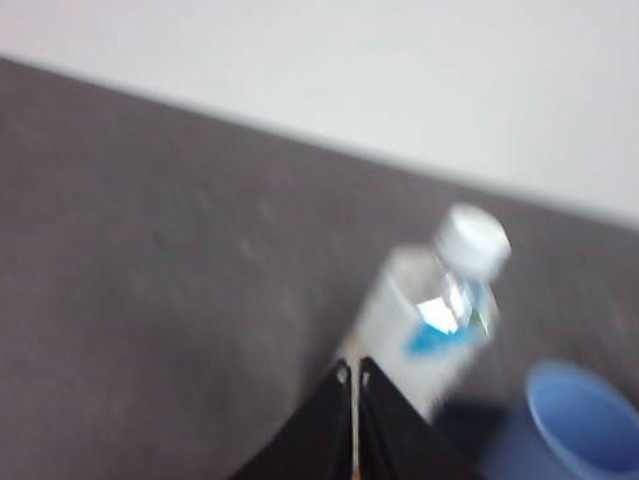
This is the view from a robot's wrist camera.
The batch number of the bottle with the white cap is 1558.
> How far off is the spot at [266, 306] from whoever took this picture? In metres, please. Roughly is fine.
0.49
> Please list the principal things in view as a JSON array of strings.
["bottle with a white cap", "blue round-rimmed object", "dark gripper jaws", "dark surface", "pale background area"]
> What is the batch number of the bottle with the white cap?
1558
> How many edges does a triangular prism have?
Nine edges
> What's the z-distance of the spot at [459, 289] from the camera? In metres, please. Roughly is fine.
0.27
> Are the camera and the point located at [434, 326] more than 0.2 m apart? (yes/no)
Yes.
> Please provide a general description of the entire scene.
The image is blurry and shows a dark surface with a plain, pale area beyond it. A bottle with a white cap and a label with some blue on it is towards the right, and a blue, round-rimmed object is partly visible in the lower right corner. The dark jaws of a gripper extend into view from the bottom edge.
